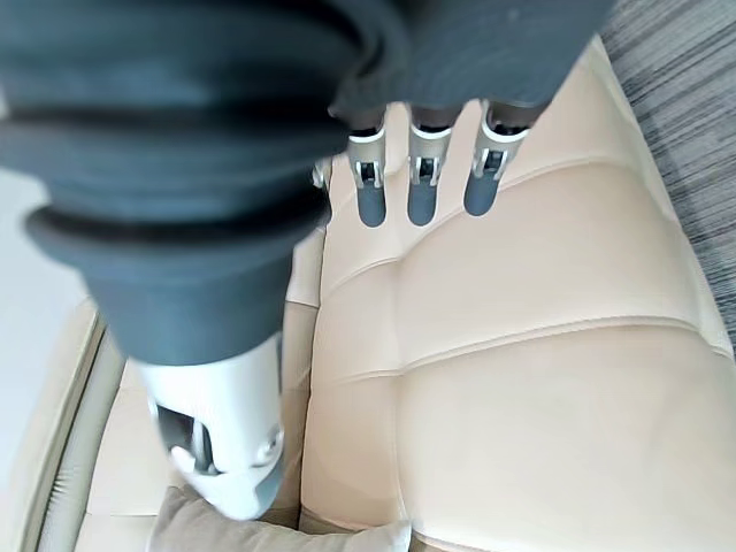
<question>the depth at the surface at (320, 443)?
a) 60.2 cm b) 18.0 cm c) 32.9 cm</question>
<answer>a</answer>
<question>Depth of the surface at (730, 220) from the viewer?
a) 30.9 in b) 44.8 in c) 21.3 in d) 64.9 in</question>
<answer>c</answer>
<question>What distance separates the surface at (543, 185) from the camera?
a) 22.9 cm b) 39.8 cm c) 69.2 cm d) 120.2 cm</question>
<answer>b</answer>
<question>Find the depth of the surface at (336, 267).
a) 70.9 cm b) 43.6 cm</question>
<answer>a</answer>
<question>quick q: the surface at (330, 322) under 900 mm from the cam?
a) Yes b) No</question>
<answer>a</answer>
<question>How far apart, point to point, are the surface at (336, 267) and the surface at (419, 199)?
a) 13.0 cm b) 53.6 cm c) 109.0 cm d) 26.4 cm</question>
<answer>b</answer>
